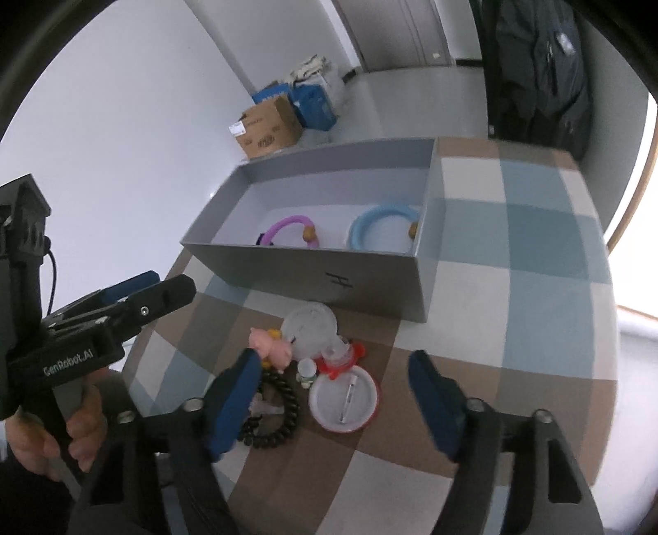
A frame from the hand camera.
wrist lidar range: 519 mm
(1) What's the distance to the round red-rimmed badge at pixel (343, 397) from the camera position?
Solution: Roughly 133 mm
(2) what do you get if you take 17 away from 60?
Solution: 43
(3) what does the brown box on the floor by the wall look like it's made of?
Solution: cardboard
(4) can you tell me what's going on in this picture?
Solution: a gripper is held over a table with a checked cloth, where an open grey box with two bangles sits behind a small pile of trinkets.
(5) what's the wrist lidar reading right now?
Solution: 519 mm
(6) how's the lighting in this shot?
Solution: it's bright and fairly even indoors, with the right edge washed out to white.
